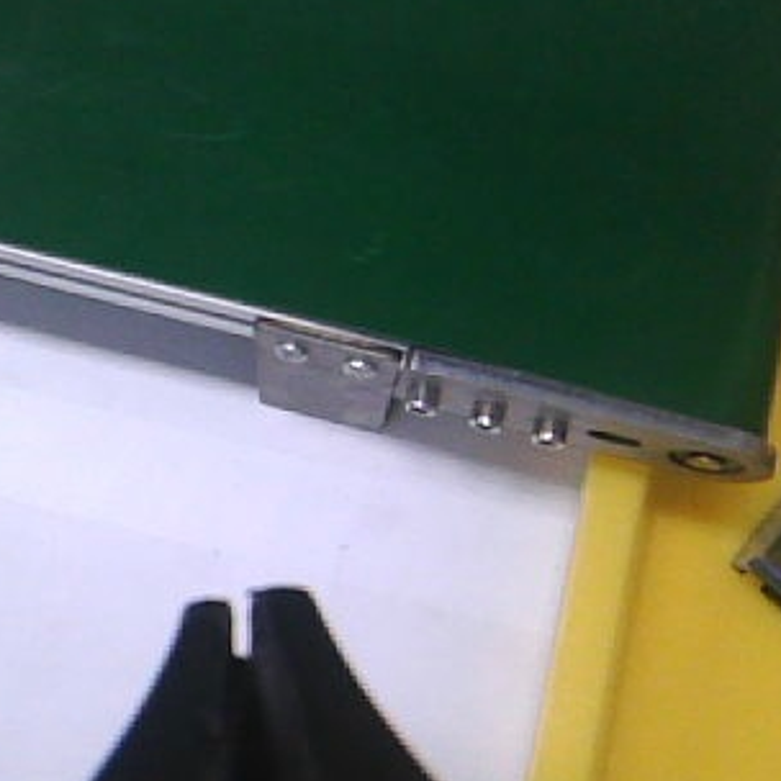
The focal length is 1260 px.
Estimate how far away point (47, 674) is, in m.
0.323
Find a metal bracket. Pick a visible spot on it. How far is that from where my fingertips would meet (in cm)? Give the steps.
Where the fingertips would meet: at (270, 698), depth: about 11.7 cm
Metal bracket: at (324, 373), depth: about 29.4 cm
Ahead = object depth - fingertip depth = 29.4 - 11.7 = 17.7 cm
Right of the fingertips: about 1.7 cm
Down from the fingertips: about -2.7 cm
Straight-line distance = sqrt(ahead^2 + right^2 + down^2) = sqrt(17.7^2 + 1.7^2 + (-2.7)^2) = 18.0 cm
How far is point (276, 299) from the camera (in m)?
0.279
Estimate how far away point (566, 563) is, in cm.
32.6
